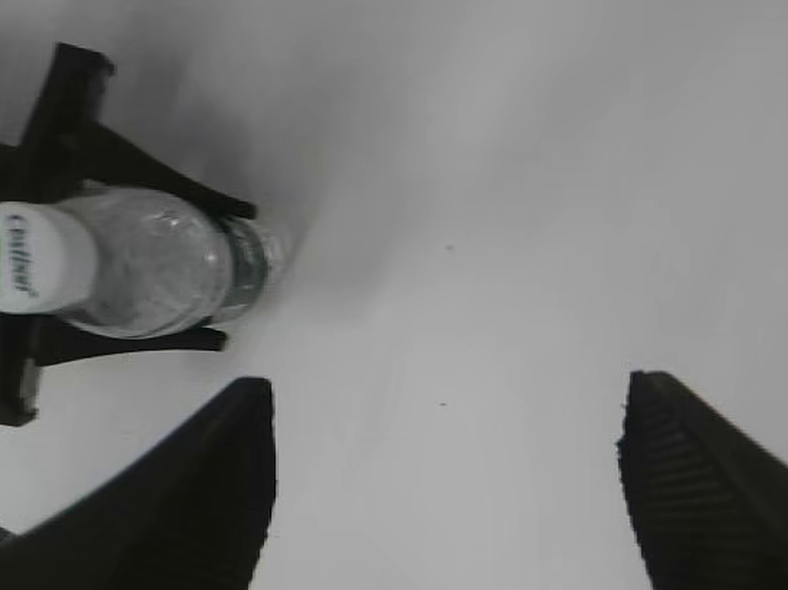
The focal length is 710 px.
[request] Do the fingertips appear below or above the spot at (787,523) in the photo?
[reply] above
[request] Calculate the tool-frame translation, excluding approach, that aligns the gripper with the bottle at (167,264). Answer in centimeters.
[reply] 10.1 to the left, then 2.9 down
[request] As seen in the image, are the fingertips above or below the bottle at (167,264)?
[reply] below
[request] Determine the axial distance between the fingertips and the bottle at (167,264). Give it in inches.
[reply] 5.5
